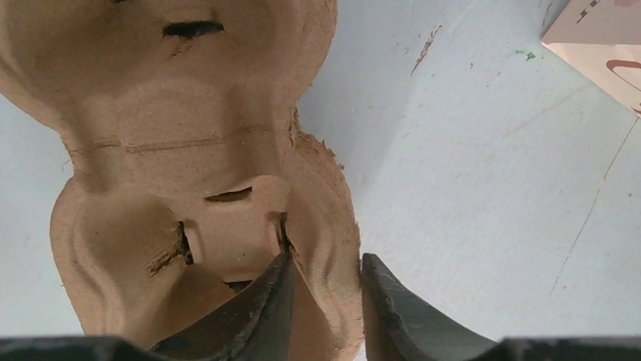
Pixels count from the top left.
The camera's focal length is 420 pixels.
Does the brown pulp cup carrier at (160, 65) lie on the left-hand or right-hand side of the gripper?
Should be left.
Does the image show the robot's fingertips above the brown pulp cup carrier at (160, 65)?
No.
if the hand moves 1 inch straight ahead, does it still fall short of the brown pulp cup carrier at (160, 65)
no
